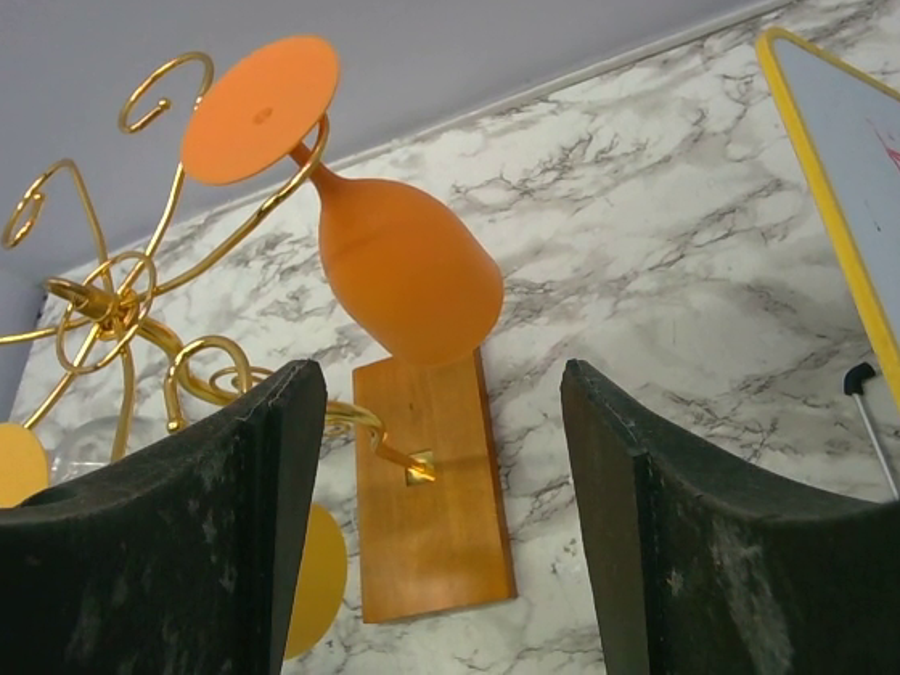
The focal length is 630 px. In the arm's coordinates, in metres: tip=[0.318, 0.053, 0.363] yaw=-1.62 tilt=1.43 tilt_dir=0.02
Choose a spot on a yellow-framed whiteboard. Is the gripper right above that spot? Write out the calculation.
Yellow-framed whiteboard: at (886, 164)
Going straight down, the gripper lands at: (674, 567)
Offset right in the image ≈ 0.149 m
Offset up in the image ≈ 0.133 m
Image right, in the arm's axes = (cos(yaw), sin(yaw)) = (cos(-1.62), sin(-1.62)) = (-0.049, -0.999)
Image up, in the arm's axes = (-sin(yaw), cos(yaw)) = (0.999, -0.049)
Move = offset right · image right + offset up · image up = 0.149 · (-0.049, -0.999) + 0.133 · (0.999, -0.049) = (0.126, -0.155) m
Goal = tip + move = (0.318, 0.053) + (0.126, -0.155) = (0.444, -0.102) m
Length of the move = √(0.126² + (-0.155)²) = 0.200 m
Lined up (within 0.02 m)? 0.200 ≥ 0.02, so no
